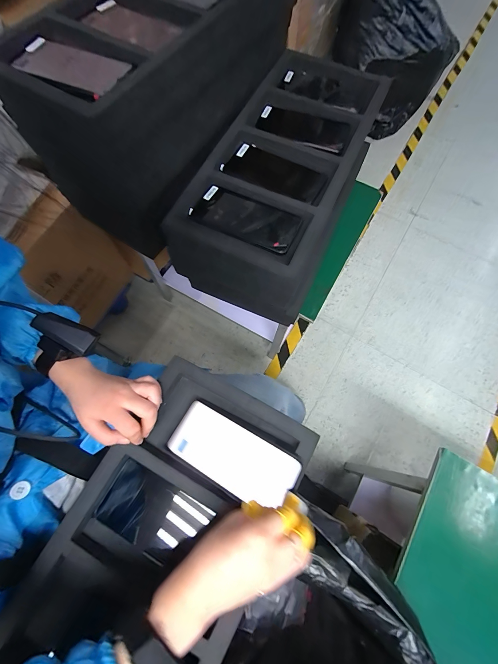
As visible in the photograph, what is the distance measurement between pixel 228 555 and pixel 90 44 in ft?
2.121

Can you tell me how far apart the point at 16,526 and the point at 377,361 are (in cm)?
104.8

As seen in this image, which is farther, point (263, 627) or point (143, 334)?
point (143, 334)

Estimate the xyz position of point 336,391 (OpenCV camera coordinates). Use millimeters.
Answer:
(313, 214, 1035)

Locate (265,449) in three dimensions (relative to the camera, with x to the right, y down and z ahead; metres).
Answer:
(0.021, 0.145, 0.355)

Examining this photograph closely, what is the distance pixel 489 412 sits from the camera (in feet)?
3.318

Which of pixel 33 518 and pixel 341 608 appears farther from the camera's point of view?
pixel 341 608

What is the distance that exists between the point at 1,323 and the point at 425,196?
5.144 ft

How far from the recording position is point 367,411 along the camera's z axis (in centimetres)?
101.2

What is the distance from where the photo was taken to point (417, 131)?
4.656ft

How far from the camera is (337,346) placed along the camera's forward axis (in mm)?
1077

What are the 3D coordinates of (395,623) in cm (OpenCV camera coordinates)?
(17.9, 35.5, 35.1)

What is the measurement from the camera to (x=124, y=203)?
48.9 cm

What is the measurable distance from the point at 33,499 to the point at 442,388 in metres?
1.180

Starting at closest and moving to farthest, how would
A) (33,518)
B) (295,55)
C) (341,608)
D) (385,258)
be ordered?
(33,518) < (341,608) < (295,55) < (385,258)

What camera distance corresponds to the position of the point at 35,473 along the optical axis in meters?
0.363

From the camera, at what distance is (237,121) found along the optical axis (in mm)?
508

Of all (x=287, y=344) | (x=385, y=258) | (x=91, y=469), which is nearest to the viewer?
(x=91, y=469)

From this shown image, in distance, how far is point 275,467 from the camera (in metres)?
0.345

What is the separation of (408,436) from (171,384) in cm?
92.5

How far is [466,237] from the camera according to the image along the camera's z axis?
1.227 meters

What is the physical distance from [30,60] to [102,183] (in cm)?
16.4
